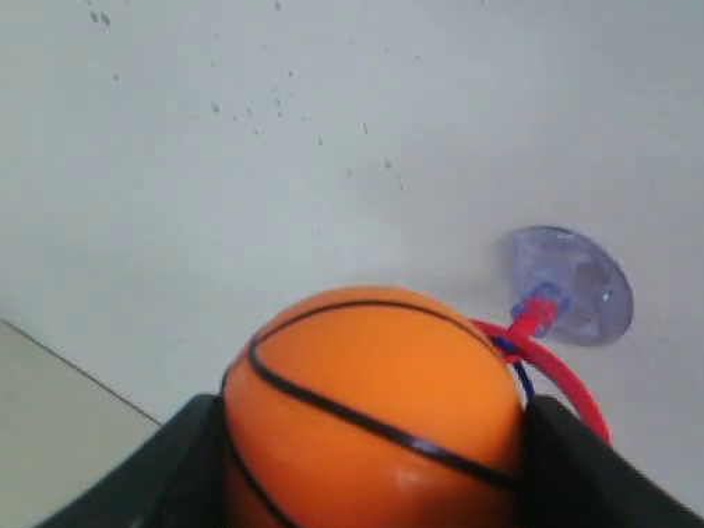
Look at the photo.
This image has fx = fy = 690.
Query: The spot at pixel (662, 213) is how far from the camera?
Result: around 16.2 cm
Query: Compute the depth of the orange ball near (370, 450) in camera coordinates.
Result: around 9.7 cm
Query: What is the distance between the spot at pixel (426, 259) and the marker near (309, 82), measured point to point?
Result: I can't see the marker here.
